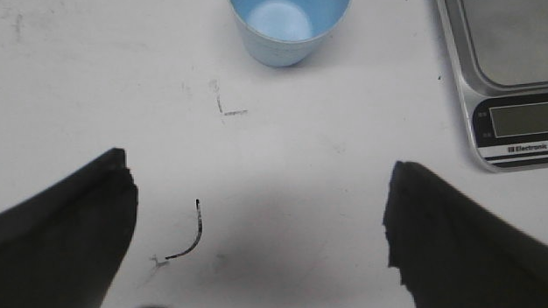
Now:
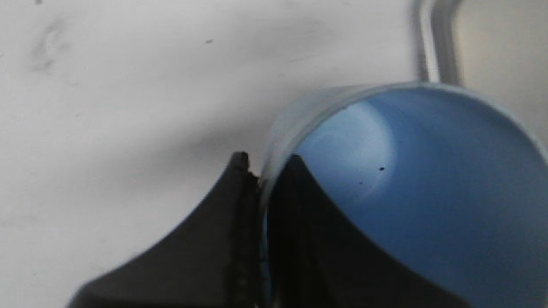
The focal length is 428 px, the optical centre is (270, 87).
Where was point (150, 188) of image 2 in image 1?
[225, 36]
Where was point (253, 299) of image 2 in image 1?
on the gripper
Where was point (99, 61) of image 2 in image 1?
out of view
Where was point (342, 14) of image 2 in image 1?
out of view
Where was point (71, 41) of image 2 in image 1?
out of view
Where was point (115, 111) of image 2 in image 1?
out of view
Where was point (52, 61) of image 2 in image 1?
out of view
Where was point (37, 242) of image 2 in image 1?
[140, 62]
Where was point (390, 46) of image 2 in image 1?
out of view
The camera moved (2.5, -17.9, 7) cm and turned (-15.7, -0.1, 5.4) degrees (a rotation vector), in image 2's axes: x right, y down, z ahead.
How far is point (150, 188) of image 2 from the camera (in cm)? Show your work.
Match in image 1: (225, 36)
Lens distortion: small
With the camera's turn undone = (225, 36) rotated by (15.7, 0.1, -5.4) degrees = (212, -85)
Shift in y = -85 - 188 = -273 px
Pixels from centre = -85 - 87 = -172 px
Depth = (focal length · move down - pixels from centre · move ahead) / shift = (428 · (-17.9) - (-172) · 7) / (-273) = (-7661.2 - (-1204)) / (-273) = -6457.2 / (-273) = 23.7 cm
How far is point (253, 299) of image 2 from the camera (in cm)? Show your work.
Match in image 1: it moves with the camera, so can't triangulate
Depth by eye ≈ 6.1 cm
